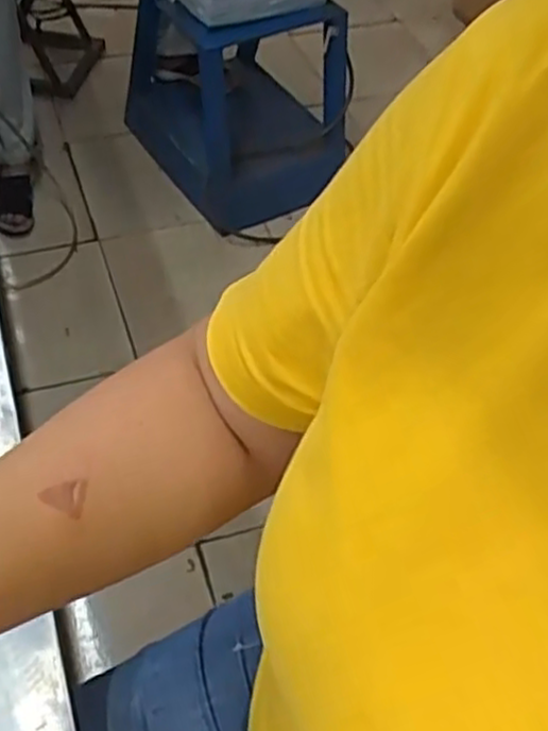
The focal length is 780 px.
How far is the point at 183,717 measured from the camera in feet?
1.629

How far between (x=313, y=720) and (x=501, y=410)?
4.52 inches

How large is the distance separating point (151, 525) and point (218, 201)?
155.1 cm

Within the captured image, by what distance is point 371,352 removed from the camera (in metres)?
0.241

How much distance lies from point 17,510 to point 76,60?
90.49 inches

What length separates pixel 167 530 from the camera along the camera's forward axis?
343mm

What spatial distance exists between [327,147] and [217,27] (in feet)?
1.405

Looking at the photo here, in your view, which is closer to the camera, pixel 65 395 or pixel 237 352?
pixel 237 352

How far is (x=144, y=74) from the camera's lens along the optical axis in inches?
77.93

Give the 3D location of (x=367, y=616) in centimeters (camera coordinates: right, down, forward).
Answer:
(2.7, 7.4, 23.9)

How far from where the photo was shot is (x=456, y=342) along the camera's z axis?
0.746 ft

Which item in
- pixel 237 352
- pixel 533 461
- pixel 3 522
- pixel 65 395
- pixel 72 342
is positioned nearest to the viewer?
pixel 533 461

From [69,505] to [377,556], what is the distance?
127 millimetres

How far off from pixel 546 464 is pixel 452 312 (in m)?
0.048

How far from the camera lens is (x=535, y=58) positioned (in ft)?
0.703

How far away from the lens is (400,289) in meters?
0.231

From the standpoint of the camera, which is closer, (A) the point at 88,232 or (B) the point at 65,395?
(B) the point at 65,395

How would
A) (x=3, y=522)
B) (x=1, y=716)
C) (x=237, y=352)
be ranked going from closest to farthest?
(x=3, y=522) < (x=237, y=352) < (x=1, y=716)

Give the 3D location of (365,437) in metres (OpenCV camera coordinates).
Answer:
(0.028, 0.022, 0.243)

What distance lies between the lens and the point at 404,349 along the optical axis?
23.5 cm

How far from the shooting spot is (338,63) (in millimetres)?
1746

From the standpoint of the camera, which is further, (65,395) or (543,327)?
(65,395)

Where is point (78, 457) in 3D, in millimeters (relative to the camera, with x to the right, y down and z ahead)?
(-79, 37, 316)
